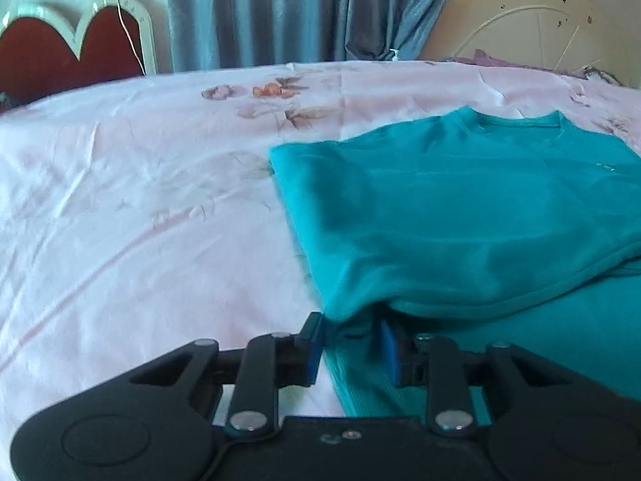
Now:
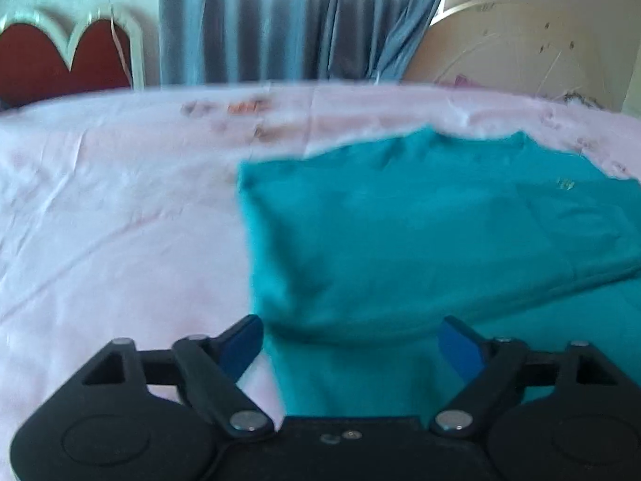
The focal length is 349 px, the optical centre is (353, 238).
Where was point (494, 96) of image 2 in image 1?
[523, 73]
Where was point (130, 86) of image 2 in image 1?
[143, 74]
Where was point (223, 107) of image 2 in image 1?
[248, 90]
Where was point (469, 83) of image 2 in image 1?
[488, 59]
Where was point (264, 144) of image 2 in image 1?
[297, 128]
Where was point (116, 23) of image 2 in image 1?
[123, 10]
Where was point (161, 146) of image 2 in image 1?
[184, 134]
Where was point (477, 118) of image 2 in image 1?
[511, 97]
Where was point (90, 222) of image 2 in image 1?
[112, 224]
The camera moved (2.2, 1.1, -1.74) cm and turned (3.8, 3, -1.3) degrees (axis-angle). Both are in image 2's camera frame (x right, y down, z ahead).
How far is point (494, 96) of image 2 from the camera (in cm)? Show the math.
In image 1: (523, 73)
Lens distortion: too large to triangulate
Depth ≈ 59.8 cm
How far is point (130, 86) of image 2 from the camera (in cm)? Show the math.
In image 1: (143, 74)
Lens distortion: too large to triangulate
Depth ≈ 124.3 cm
